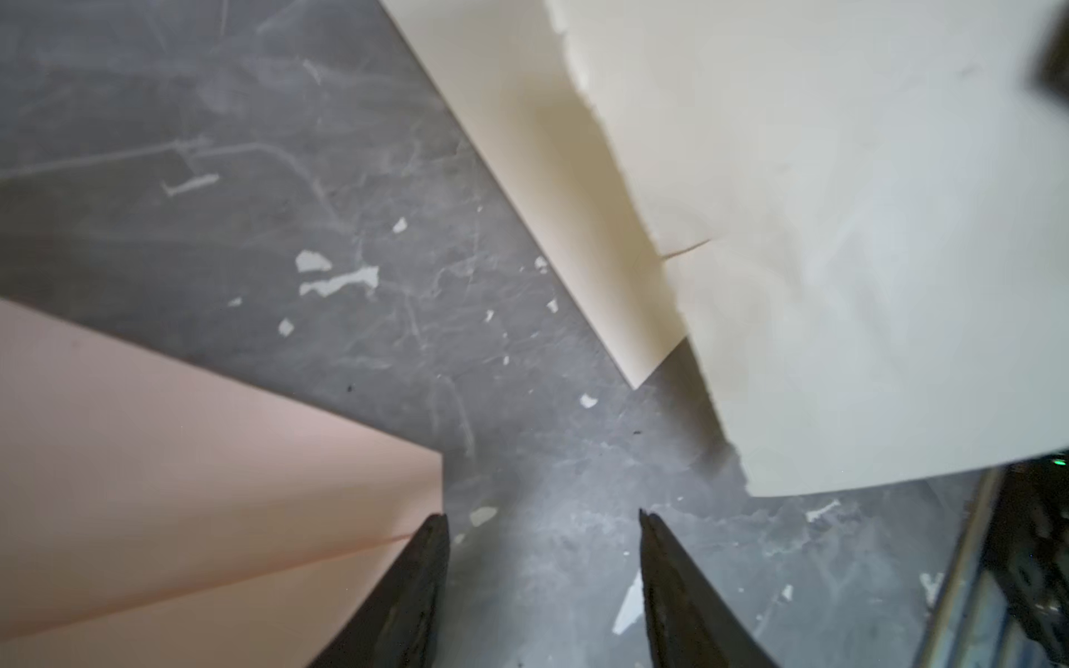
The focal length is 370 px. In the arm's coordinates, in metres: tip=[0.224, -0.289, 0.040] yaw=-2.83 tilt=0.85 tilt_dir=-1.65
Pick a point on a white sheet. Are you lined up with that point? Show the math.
White sheet: pixel (837, 142)
Spot straight below the gripper: (498, 513)
Error right in the image ≈ 0.045 m
Error up in the image ≈ 0.079 m
Image right, in the arm's axes = (cos(yaw), sin(yaw)) = (cos(-2.83), sin(-2.83)) = (-0.952, -0.307)
Image up, in the arm's axes = (-sin(yaw), cos(yaw)) = (0.307, -0.952)
Move = error right × image right + error up × image up = 0.045 × (-0.952, -0.307) + 0.079 × (0.307, -0.952) = (-0.019, -0.089) m
Goal = tip + move = (0.224, -0.289) + (-0.019, -0.089) = (0.205, -0.378) m
Length of the move = √((-0.019)² + (-0.089)²) = 0.091 m
Lined up (within 0.02 m)? 0.091 ≥ 0.02, so no
